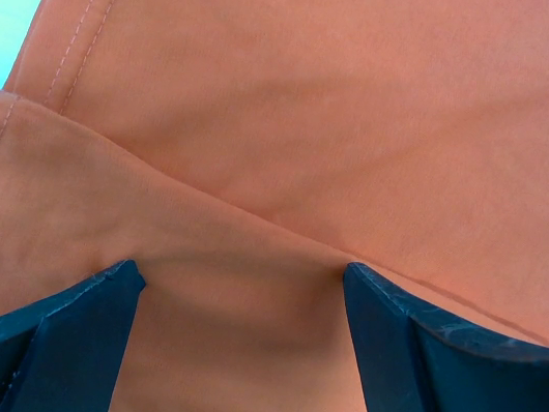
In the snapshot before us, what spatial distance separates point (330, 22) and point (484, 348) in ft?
0.39

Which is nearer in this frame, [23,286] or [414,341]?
[414,341]

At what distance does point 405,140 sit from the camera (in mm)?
156

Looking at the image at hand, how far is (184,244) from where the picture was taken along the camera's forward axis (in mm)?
143

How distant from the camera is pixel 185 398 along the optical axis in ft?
0.49

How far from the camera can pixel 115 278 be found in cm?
12.6

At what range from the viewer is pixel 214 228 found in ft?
0.47

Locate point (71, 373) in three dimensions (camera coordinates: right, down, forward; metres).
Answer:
(-0.049, 0.041, 0.094)

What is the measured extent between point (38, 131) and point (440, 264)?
156 mm

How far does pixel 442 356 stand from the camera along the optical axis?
0.07 metres

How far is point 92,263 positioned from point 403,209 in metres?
0.12

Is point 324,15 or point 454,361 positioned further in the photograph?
point 324,15

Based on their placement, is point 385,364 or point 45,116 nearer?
point 385,364

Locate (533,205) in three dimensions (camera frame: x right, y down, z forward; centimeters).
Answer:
(10.3, 0.0, 16.6)

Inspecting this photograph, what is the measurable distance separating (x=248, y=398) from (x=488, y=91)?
5.86 inches

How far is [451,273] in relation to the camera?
0.541ft

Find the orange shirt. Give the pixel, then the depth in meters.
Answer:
(344, 108), 0.151 meters

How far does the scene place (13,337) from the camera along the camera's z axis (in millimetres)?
74
